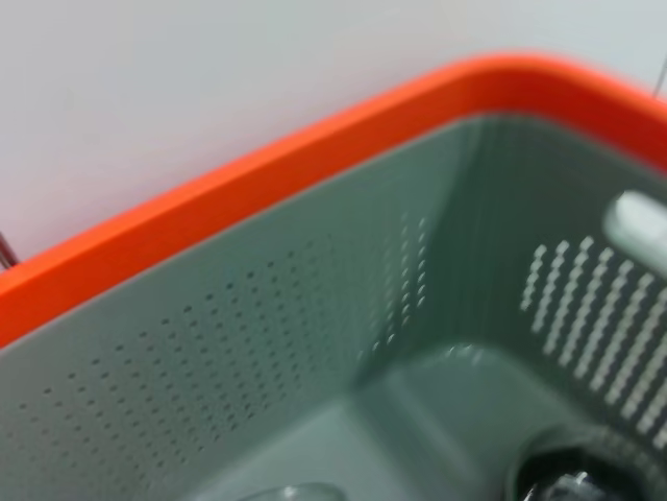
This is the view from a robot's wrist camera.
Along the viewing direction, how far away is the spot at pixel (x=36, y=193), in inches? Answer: About 8 inches.
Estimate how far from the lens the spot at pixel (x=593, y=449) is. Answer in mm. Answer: About 315 millimeters.
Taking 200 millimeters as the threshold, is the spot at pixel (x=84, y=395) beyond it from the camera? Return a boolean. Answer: True
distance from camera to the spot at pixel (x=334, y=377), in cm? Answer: About 36 centimeters.
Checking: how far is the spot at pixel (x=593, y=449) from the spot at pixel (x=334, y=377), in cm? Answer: About 14 centimeters.
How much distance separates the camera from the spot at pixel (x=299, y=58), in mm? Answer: About 242 millimeters.
